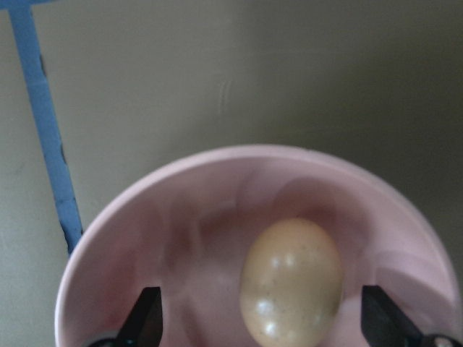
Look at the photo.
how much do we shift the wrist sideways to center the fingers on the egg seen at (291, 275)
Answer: right 1.0 cm
